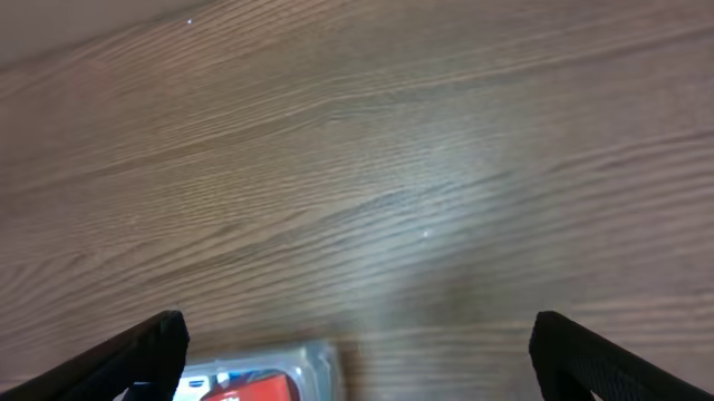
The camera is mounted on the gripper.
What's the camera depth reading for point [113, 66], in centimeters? Around 42.8 cm.
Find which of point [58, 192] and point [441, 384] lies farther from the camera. Point [58, 192].
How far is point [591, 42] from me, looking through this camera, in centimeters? Around 31.5 cm.
